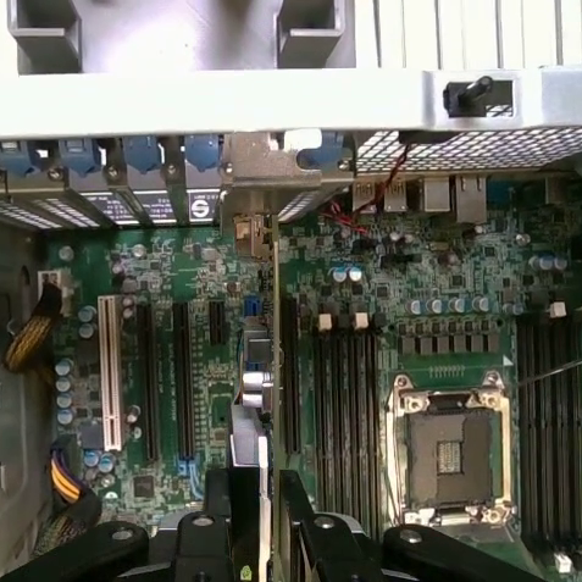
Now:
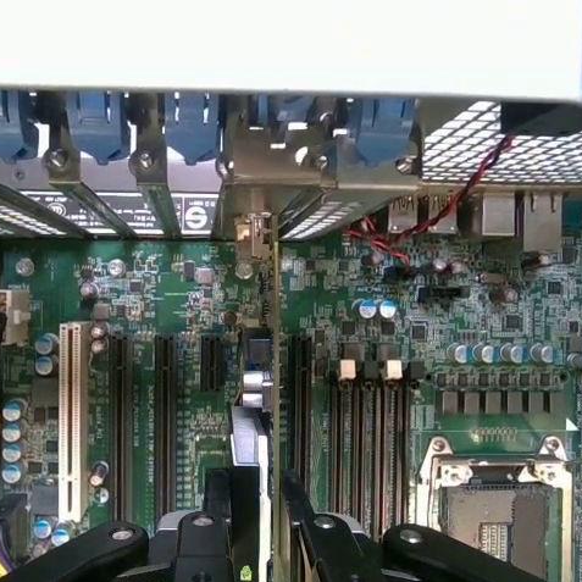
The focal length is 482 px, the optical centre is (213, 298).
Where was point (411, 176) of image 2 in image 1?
[350, 172]
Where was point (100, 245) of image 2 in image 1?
[125, 234]
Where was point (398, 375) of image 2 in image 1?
[365, 324]
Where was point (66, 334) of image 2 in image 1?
[103, 305]
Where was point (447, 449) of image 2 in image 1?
[408, 384]
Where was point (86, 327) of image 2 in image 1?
[118, 299]
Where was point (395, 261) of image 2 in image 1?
[361, 236]
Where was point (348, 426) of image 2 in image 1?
[328, 369]
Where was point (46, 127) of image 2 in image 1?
[104, 150]
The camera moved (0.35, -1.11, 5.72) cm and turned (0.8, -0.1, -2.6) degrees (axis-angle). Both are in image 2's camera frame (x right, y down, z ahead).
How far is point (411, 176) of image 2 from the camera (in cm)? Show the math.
Same point in image 1: (350, 172)
Lens distortion: small
Corrected for the turn = (350, 172) rotated by (-0.8, 0.1, 2.6) degrees = (356, 185)
Shift in x = 356 - 411 = -55 px
Pixels from centre = 356 - 213 = 143 px
Depth = (focal length * move right - pixels from centre * move ahead) / shift = (482 * 0.35 - 143 * 5.72) / (-55) = (168.7 - 817.96) / (-55) = -649.26 / (-55) = 11.8 cm
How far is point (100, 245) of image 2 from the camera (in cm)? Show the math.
Same point in image 1: (125, 234)
Lens distortion: small
Corrected for the turn = (125, 234) rotated by (-0.8, 0.1, 2.6) degrees = (129, 237)
Shift in x = 129 - 100 = 29 px
Pixels from centre = 129 - 213 = -84 px
Depth = (focal length * move right - pixels from centre * move ahead) / shift = (482 * 0.35 - (-84) * 5.72) / 29 = (168.7 - (-480.48)) / 29 = 649.18 / 29 = 22.4 cm
